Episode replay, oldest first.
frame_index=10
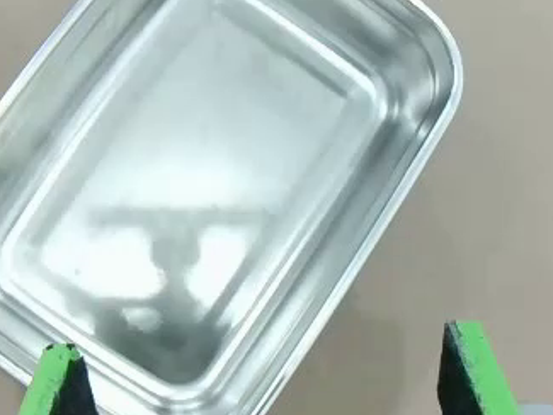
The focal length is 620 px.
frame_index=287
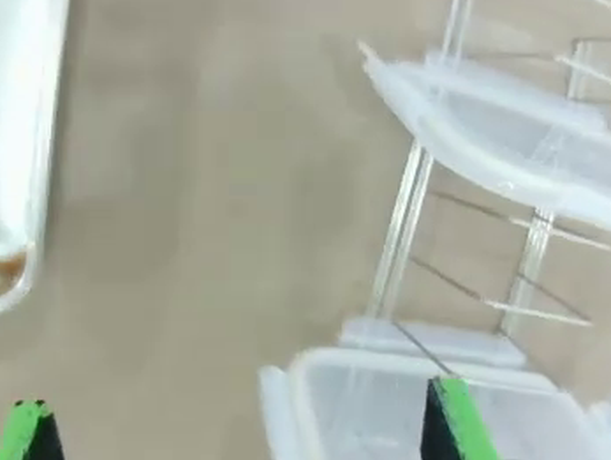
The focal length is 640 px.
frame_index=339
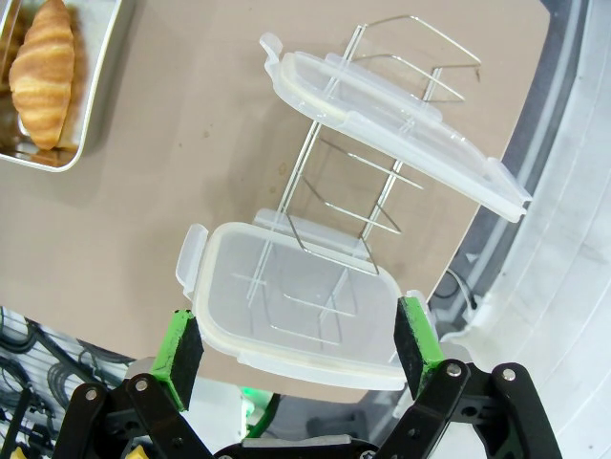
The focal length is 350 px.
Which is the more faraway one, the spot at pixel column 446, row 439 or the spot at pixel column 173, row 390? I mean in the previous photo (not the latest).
The spot at pixel column 173, row 390
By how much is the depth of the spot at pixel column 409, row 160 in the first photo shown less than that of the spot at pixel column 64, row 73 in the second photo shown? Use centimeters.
7.4 centimeters
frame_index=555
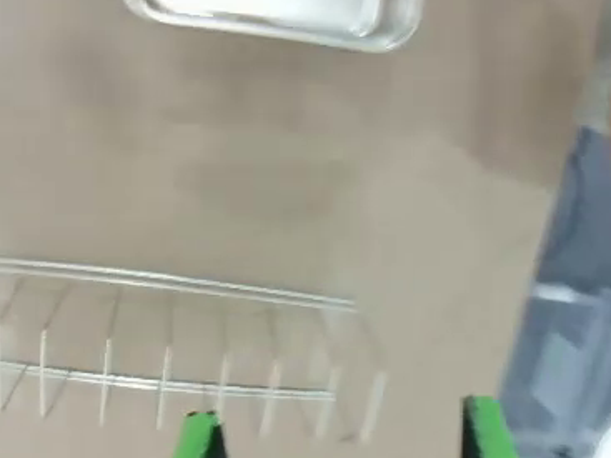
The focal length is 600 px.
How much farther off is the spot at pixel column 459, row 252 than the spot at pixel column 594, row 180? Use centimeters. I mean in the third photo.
~47.2 centimeters
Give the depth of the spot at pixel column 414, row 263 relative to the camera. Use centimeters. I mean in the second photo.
~36.9 centimeters
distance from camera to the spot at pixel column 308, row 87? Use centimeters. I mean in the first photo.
~26.3 centimeters
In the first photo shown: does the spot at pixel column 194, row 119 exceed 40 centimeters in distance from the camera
No
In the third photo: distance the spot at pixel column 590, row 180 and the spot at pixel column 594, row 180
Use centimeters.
~2.0 centimeters
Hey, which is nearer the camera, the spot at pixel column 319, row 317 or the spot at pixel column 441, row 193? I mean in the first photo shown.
The spot at pixel column 319, row 317
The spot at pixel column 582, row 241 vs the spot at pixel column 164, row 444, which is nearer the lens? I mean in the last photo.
The spot at pixel column 164, row 444
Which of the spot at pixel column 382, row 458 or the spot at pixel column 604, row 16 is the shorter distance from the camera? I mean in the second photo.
The spot at pixel column 382, row 458
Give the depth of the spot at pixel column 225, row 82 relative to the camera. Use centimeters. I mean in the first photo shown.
~25.6 centimeters
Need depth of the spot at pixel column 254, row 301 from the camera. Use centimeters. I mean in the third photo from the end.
~35.6 centimeters
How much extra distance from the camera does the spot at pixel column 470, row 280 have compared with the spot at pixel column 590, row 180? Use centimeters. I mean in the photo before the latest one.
~50.8 centimeters
